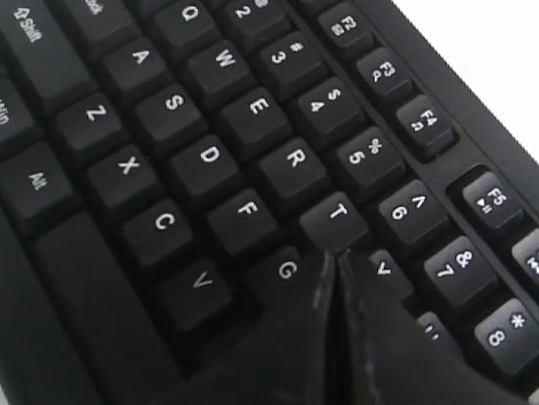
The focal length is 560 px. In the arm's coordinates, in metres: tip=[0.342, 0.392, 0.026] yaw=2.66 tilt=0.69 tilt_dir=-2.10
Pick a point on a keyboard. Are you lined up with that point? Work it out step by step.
Keyboard: pixel (199, 105)
Where the gripper would land if it went straight down: (329, 328)
Offset right in the image ~ -0.037 m
Offset up in the image ~ 0.061 m
Image right, in the arm's axes = (cos(yaw), sin(yaw)) = (cos(2.66), sin(2.66)) = (-0.886, 0.463)
Image up, in the arm's axes = (-sin(yaw), cos(yaw)) = (-0.463, -0.886)
Move = offset right * image right + offset up * image up = -0.037 * (-0.886, 0.463) + 0.061 * (-0.463, -0.886) = (0.005, -0.071) m
Target = tip + move = (0.342, 0.392) + (0.005, -0.071) = (0.347, 0.321) m
Distance to move = sqrt(0.005**2 + (-0.071)**2) = 0.071 m
Lined up (within 0.02 m)? 0.071 >= 0.02, so no
